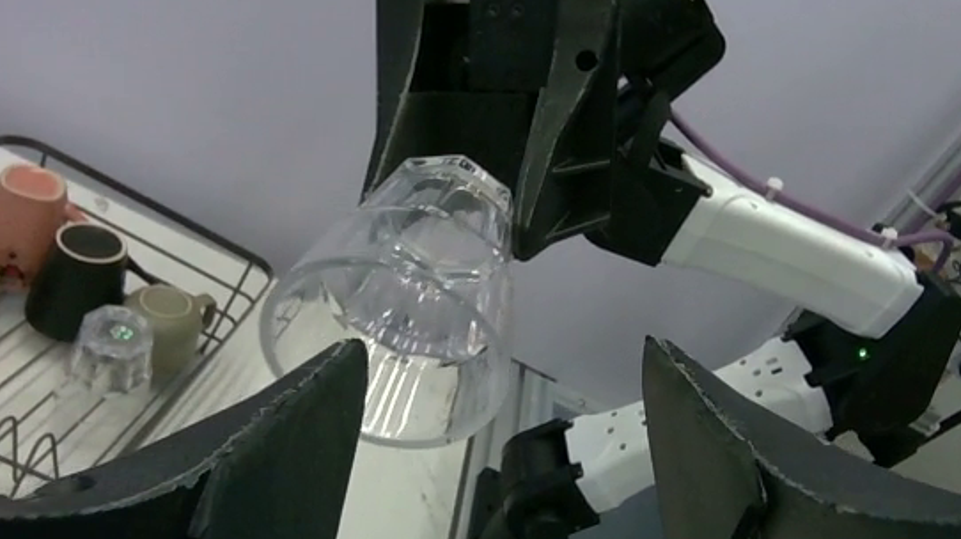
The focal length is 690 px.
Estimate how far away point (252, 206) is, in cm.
78.9
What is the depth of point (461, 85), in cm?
25.6
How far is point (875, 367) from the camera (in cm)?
46.1
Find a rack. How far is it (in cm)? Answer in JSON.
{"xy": [31, 431], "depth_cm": 50.0}
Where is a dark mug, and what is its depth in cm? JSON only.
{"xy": [82, 277], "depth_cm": 52.1}
